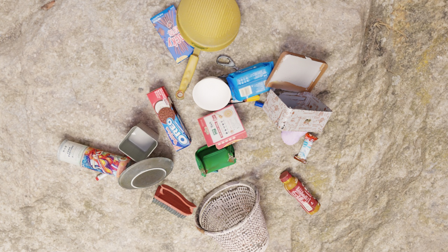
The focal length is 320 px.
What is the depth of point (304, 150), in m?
1.091
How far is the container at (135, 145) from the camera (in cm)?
100.5
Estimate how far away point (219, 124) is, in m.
1.004
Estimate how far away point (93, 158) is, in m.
0.979
